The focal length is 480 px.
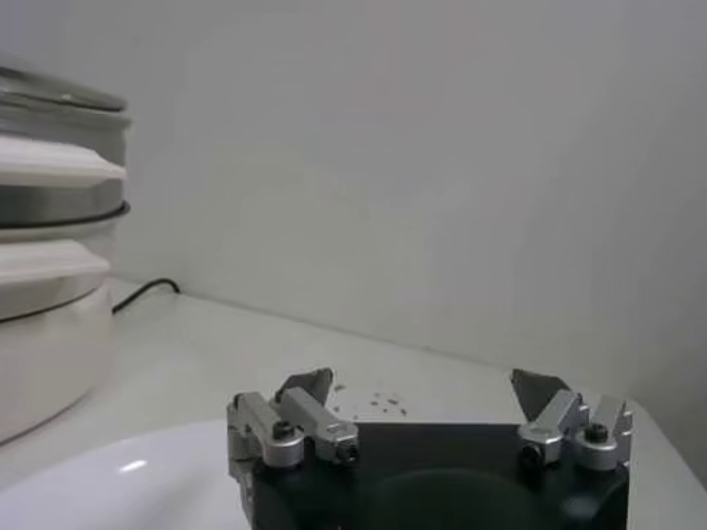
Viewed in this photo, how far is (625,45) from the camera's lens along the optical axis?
48.4 cm

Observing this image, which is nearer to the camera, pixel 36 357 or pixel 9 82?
pixel 9 82

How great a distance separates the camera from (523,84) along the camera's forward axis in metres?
0.519

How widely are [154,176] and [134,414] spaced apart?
0.379 metres

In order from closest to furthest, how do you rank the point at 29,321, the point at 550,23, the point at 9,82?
1. the point at 9,82
2. the point at 29,321
3. the point at 550,23

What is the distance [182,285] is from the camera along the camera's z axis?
67.9 centimetres

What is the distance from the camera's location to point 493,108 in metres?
0.532

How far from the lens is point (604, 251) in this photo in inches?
20.62

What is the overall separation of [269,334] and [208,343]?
7.4 cm

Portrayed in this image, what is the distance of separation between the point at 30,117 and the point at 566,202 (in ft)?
1.603

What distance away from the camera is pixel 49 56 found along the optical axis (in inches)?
26.79

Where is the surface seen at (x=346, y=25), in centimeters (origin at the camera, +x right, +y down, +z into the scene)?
(-0.7, -28.1, 56.4)

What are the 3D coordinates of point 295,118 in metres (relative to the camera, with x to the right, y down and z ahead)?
(-0.069, -0.180, 0.600)

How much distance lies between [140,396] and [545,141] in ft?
1.563

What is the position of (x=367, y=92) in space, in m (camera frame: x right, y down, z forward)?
(0.018, -0.204, 0.570)

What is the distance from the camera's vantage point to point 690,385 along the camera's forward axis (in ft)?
1.714

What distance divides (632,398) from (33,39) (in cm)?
90.2

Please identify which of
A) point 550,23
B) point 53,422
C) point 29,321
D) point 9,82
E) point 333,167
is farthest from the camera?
point 333,167

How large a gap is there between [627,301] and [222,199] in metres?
0.518

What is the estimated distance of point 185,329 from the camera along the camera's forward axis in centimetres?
55.7

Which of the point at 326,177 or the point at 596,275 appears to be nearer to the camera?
the point at 596,275

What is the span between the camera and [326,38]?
0.574 m
